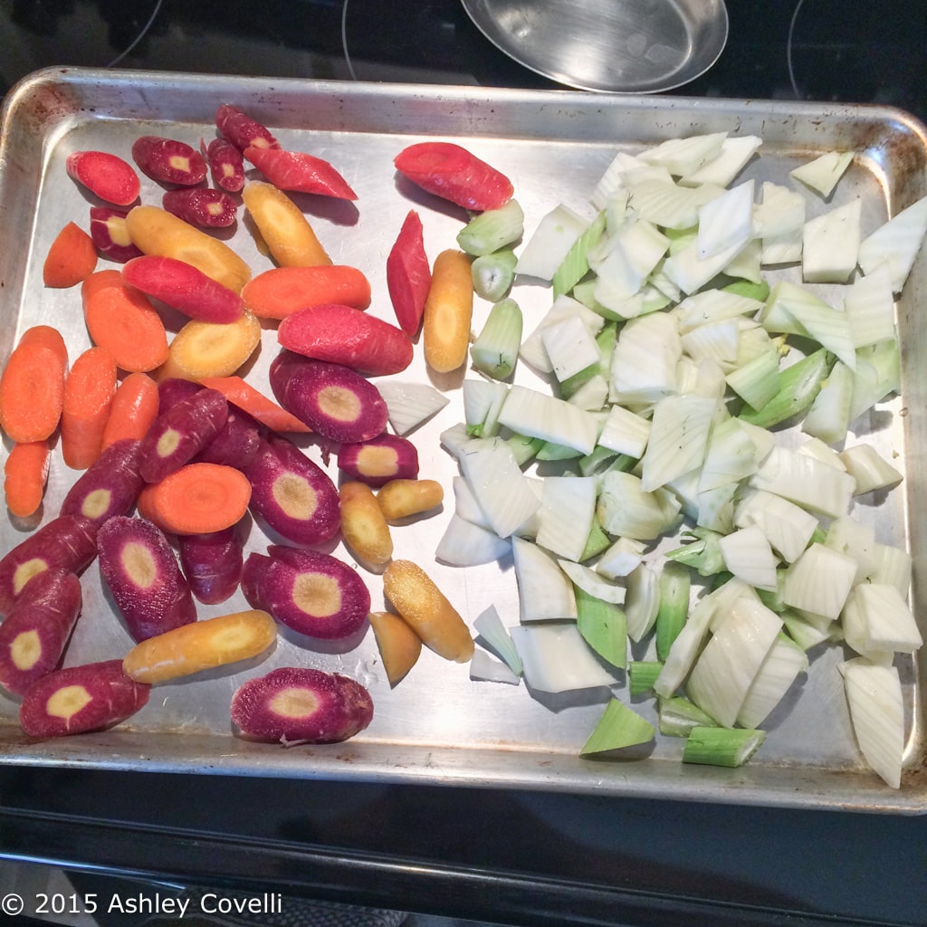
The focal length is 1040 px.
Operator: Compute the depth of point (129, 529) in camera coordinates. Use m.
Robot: 0.472 m
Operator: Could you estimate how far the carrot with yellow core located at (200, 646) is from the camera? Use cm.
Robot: 46.6 cm
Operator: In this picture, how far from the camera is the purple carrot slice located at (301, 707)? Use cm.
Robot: 46.3 cm
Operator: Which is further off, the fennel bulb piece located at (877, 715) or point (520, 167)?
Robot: point (520, 167)
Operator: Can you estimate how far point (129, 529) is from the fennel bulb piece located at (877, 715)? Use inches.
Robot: 13.8 in
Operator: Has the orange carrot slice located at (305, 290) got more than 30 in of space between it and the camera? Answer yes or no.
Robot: no
